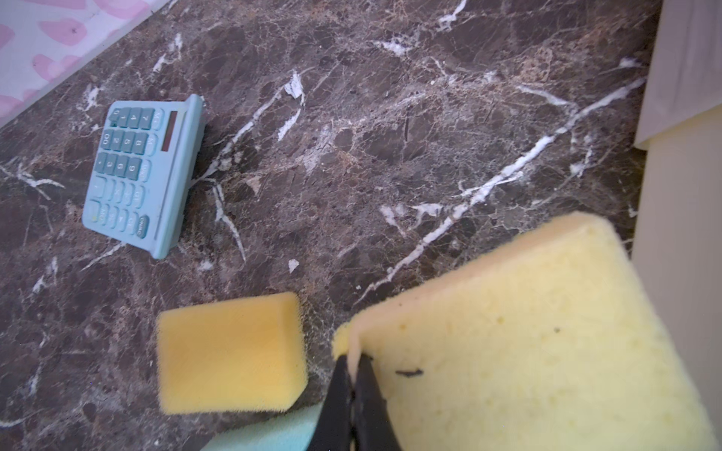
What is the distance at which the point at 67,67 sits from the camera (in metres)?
0.297

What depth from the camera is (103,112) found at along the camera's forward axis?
10.57 inches

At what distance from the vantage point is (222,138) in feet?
0.759

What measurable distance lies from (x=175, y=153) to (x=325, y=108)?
122mm

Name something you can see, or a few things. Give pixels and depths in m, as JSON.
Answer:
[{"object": "calculator", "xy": [140, 172], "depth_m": 0.217}]

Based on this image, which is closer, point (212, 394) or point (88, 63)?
point (212, 394)

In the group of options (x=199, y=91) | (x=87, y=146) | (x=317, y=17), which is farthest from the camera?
(x=87, y=146)

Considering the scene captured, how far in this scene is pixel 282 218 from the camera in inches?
8.27

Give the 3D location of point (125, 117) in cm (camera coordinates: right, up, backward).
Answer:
(-21.1, 9.4, -23.5)

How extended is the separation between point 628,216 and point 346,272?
0.185 metres

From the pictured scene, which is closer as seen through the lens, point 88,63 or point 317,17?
point 317,17

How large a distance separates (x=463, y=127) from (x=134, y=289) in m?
0.316

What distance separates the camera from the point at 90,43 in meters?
0.297

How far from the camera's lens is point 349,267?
194 millimetres

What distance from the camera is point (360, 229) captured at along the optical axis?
194mm

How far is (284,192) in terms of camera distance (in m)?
0.212

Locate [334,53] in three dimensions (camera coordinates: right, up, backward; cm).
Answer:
(-1.5, 13.6, -21.4)

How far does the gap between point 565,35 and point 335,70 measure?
0.544 ft
